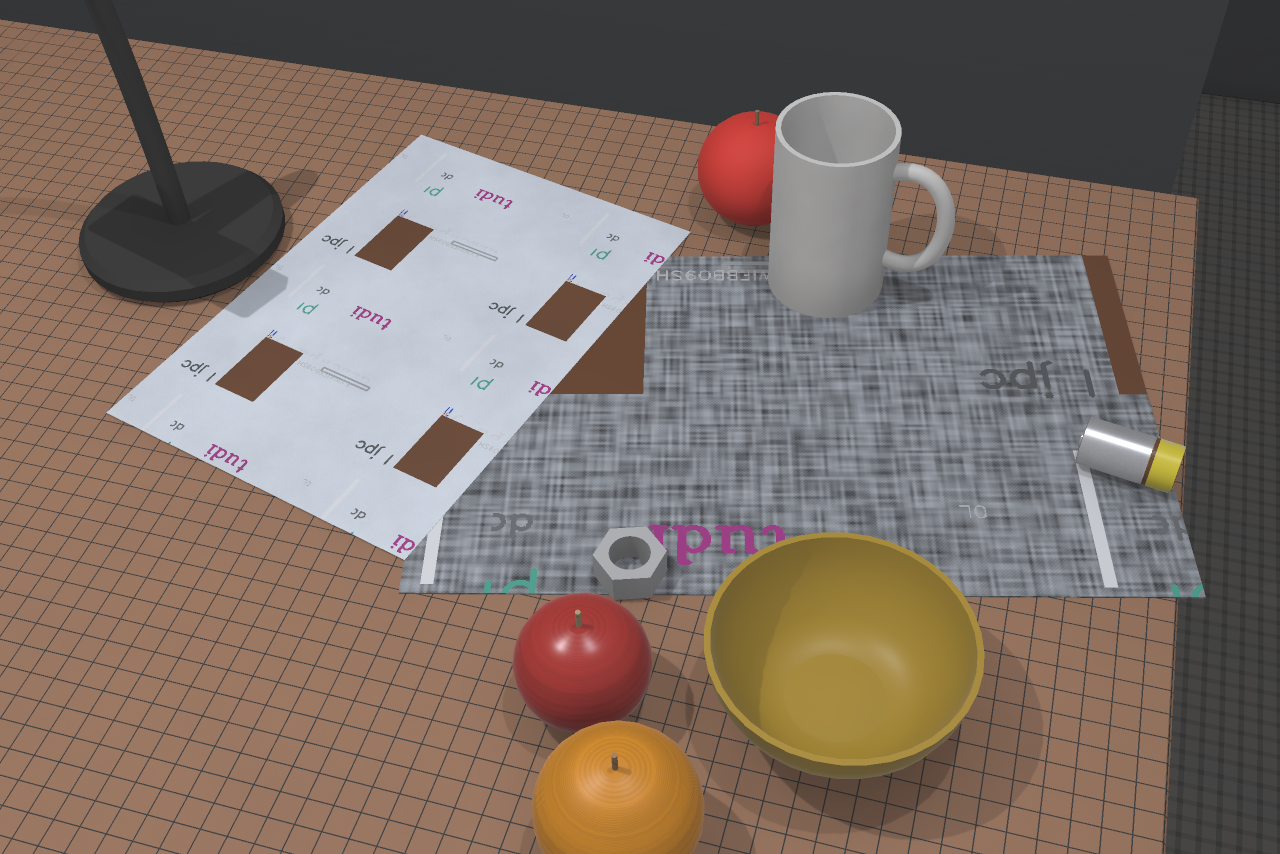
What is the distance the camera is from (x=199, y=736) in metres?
0.687

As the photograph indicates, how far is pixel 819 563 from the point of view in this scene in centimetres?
70.3

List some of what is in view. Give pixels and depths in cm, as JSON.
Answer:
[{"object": "mug", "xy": [842, 204], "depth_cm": 80.4}, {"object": "nut", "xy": [630, 547], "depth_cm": 74.4}]

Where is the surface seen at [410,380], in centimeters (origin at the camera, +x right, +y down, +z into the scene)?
(-13.1, -2.7, 84.0)

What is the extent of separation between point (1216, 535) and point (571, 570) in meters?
1.409

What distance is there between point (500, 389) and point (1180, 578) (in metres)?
0.375

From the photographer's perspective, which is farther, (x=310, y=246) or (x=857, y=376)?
(x=310, y=246)

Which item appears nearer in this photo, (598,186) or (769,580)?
(769,580)

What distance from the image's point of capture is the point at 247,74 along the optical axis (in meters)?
1.055

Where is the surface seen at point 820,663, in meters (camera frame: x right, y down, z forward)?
(0.086, 0.113, 0.701)

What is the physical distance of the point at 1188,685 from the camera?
176.2cm

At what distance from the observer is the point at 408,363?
33.43 inches

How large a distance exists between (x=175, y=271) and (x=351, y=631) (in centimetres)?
28.6

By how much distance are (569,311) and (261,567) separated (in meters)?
0.240

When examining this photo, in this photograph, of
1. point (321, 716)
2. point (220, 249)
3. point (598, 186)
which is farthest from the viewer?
point (598, 186)

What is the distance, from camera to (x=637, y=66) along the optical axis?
1.241m

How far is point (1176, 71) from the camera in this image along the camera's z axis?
110.8 centimetres

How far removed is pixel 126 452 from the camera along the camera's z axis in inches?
31.87
